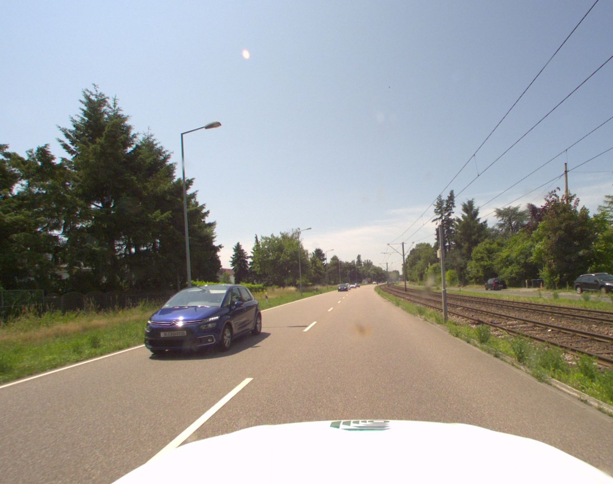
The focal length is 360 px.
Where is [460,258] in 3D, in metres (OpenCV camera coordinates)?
(26.80, 2.82, 59.88)

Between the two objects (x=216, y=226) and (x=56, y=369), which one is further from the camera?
(x=216, y=226)

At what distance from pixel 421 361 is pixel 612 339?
4.89 m

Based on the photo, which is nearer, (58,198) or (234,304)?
(234,304)

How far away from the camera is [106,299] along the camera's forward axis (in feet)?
88.8

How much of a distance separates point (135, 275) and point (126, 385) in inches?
1081

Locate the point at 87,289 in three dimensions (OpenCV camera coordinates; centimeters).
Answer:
(-1367, 314, 2524)

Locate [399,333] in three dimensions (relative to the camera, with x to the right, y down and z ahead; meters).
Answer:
(2.82, 2.69, 10.36)

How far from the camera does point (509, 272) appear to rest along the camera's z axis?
39543 mm

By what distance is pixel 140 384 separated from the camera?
20.0 feet

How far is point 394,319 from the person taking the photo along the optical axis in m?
14.5

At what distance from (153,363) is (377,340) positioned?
17.2 feet

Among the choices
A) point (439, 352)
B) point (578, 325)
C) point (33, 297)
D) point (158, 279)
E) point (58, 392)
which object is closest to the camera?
point (58, 392)

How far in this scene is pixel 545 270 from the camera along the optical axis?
1240 inches

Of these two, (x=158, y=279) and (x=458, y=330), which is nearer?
(x=458, y=330)

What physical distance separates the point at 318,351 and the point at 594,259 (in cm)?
3368

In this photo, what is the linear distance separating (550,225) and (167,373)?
3407cm

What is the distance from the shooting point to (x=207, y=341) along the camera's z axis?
9005 mm

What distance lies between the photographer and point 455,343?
8.30m

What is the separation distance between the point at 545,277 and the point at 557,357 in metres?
30.8

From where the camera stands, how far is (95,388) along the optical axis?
596cm

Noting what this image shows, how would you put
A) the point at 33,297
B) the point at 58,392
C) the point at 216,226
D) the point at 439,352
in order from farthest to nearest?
the point at 216,226, the point at 33,297, the point at 439,352, the point at 58,392

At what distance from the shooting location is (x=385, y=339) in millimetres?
9455
